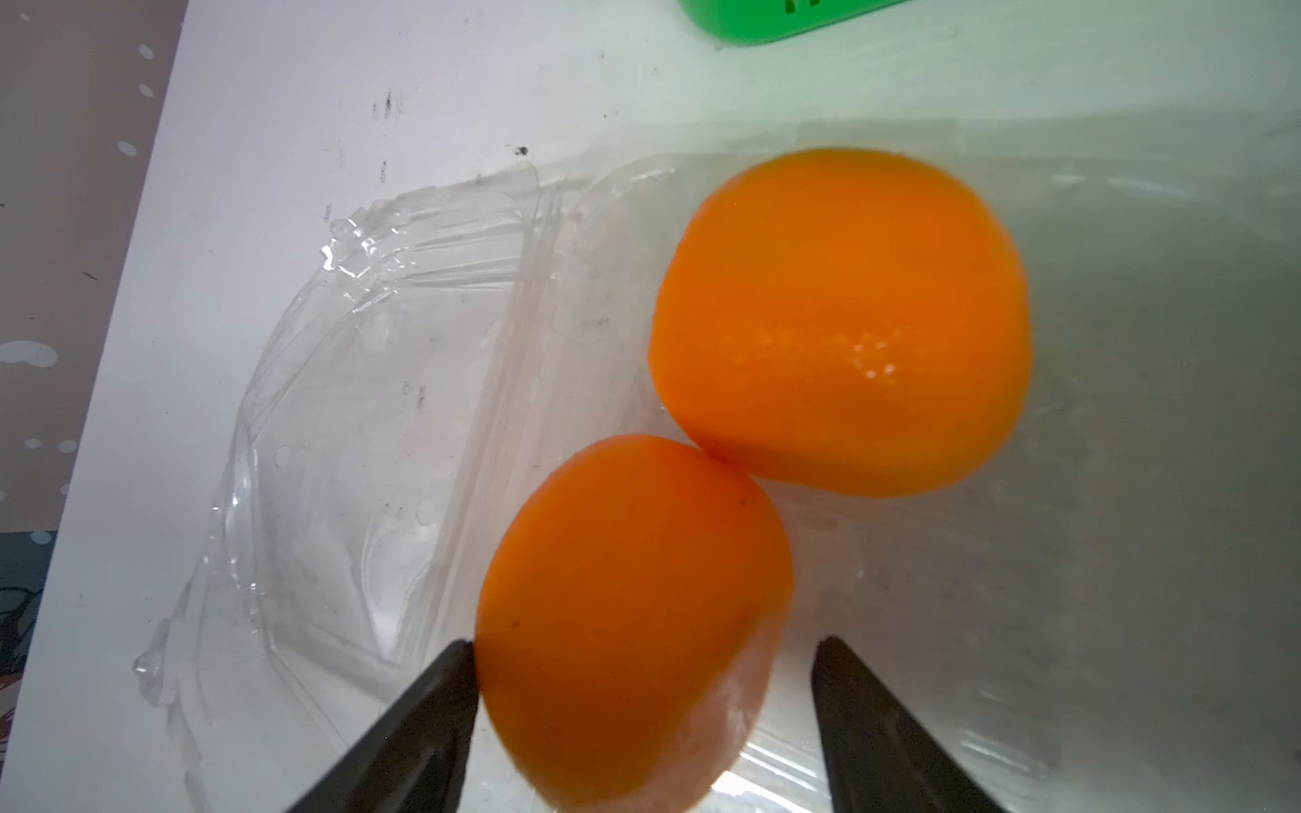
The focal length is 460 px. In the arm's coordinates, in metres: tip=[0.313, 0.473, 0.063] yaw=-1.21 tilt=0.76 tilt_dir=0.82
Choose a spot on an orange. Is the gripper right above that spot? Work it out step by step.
Orange: at (639, 631)
Where the gripper would land: (650, 661)
Gap right in the image ≈ 0.005 m, ignoring height (the point only appears left of the landing spot because of the viewpoint)
Gap up in the image ≈ 0.010 m
Image right, in the arm's axes = (cos(yaw), sin(yaw)) = (cos(-1.21), sin(-1.21)) = (0.353, -0.936)
Image up, in the arm's axes = (-sin(yaw), cos(yaw)) = (0.936, 0.353)
Move = gap right × image right + gap up × image up = 0.005 × (0.353, -0.936) + 0.010 × (0.936, 0.353) = (0.011, -0.001) m
Target = tip + move = (0.313, 0.473) + (0.011, -0.001) = (0.324, 0.472) m
Distance to move = √(0.011² + (-0.001)²) = 0.011 m
Lined up (within 0.02 m)? 0.011 < 0.02, so yes
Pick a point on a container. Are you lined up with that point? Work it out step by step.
Container: at (1068, 602)
Where the gripper would land: (650, 661)
Gap right in the image ≈ 0.089 m
Gap up in the image ≈ 0.009 m
Image right, in the arm's axes = (cos(yaw), sin(yaw)) = (cos(-1.21), sin(-1.21)) = (0.353, -0.936)
Image up, in the arm's axes = (-sin(yaw), cos(yaw)) = (0.936, 0.353)
Move = gap right × image right + gap up × image up = 0.089 × (0.353, -0.936) + 0.009 × (0.936, 0.353) = (0.040, -0.080) m
Target = tip + move = (0.313, 0.473) + (0.040, -0.080) = (0.353, 0.393) m
Distance to move = √(0.040² + (-0.080)²) = 0.089 m
Lined up (within 0.02 m)? 0.089 ≥ 0.02, so no
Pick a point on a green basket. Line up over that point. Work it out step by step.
Green basket: at (761, 26)
Where the gripper would land: (650, 661)
Gap right in the image ≈ 0.024 m
Gap up in the image ≈ 0.179 m
Image right, in the arm's axes = (cos(yaw), sin(yaw)) = (cos(-1.21), sin(-1.21)) = (0.353, -0.936)
Image up, in the arm's axes = (-sin(yaw), cos(yaw)) = (0.936, 0.353)
Move = gap right × image right + gap up × image up = 0.024 × (0.353, -0.936) + 0.179 × (0.936, 0.353) = (0.176, 0.041) m
Target = tip + move = (0.313, 0.473) + (0.176, 0.041) = (0.489, 0.514) m
Distance to move = √(0.176² + 0.041²) = 0.181 m
Lined up before the move (within 0.02 m)? 0.181 ≥ 0.02, so no
